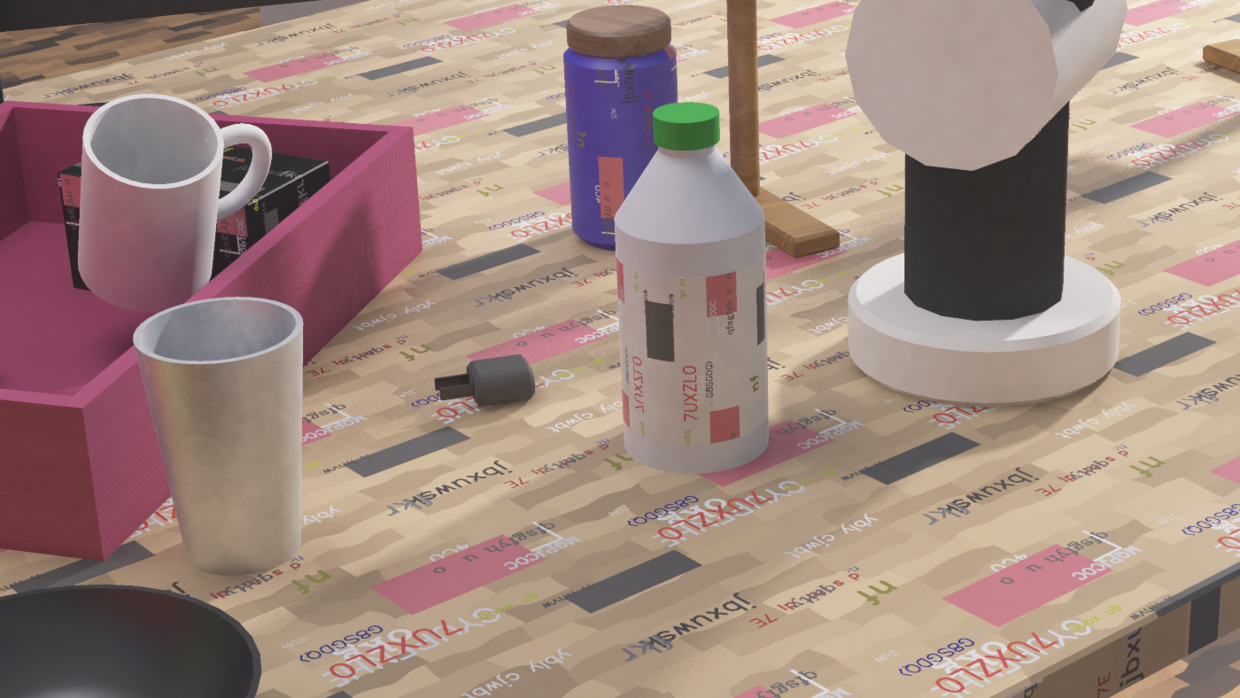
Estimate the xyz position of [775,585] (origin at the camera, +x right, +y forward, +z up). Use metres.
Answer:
(0.066, 1.051, -0.100)

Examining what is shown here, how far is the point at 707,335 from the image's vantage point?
1.122m

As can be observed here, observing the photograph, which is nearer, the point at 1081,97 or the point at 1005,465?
the point at 1005,465

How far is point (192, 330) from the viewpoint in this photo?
1088mm

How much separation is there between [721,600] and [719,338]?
0.138 metres

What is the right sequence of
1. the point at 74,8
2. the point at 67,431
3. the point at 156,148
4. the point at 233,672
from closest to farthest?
the point at 233,672
the point at 67,431
the point at 156,148
the point at 74,8

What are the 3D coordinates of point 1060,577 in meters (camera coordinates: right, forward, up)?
(0.186, 1.047, -0.096)

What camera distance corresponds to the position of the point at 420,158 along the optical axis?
1.571 metres

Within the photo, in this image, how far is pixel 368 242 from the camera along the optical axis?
134.7cm

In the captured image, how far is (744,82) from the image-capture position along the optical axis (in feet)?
4.654

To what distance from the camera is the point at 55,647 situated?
987mm

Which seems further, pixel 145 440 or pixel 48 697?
pixel 145 440

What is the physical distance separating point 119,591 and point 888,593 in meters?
0.317

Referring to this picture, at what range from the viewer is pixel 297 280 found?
1263mm

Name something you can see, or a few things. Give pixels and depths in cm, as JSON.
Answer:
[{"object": "jar", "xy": [613, 108], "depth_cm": 137.1}, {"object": "bottle", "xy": [692, 304], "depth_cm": 111.5}]

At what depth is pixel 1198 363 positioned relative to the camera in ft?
4.065

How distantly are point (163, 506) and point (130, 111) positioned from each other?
0.222 meters

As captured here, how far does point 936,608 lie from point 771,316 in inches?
12.54
